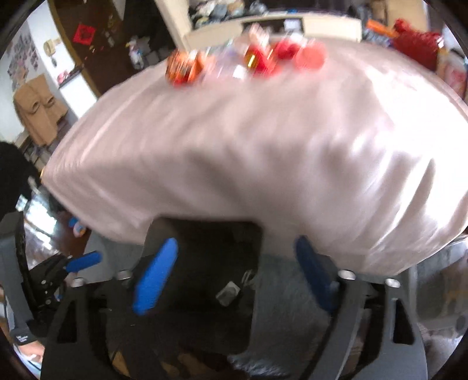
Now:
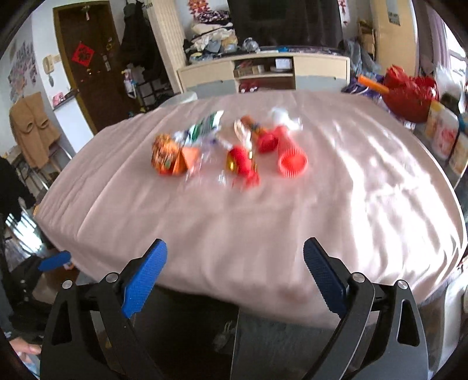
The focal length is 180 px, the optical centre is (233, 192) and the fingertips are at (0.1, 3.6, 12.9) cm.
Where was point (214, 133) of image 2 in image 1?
[229, 48]
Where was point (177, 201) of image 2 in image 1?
[193, 95]
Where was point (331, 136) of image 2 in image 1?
[347, 54]
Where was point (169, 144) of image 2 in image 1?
[185, 55]
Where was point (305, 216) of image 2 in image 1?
[332, 94]
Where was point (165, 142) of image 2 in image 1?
[180, 54]
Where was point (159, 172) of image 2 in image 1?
[174, 82]
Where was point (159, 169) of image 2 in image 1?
[174, 79]
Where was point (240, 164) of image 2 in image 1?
[259, 58]
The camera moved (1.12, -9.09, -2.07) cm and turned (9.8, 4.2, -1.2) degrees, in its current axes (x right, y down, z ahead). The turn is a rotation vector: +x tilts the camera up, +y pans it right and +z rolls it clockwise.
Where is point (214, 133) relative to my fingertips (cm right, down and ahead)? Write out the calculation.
In image 1: (229, 48)
Lens distortion: too large to triangulate
Estimated depth ≈ 25.0 cm
Right of the camera ≈ -2.7 cm
Down from the camera ≈ -8.5 cm
From the fingertips = (right, down, depth) - fingertips = (-2.7, -8.5, 25.0) - (0.1, 3.6, 12.9) = (-2.8, -12.1, 12.1) cm
Is that point where the fingertips would close? no
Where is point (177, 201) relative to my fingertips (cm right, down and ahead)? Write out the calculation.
In image 1: (193, 95)
Lens distortion: too large to triangulate
Estimated depth ≈ 21.7 cm
Right of the camera ≈ -6.9 cm
Down from the camera ≈ 1.2 cm
From the fingertips = (right, down, depth) - fingertips = (-6.9, 1.2, 21.7) - (0.1, 3.6, 12.9) = (-7.0, -2.4, 8.8) cm
Is that point where the fingertips would close? no
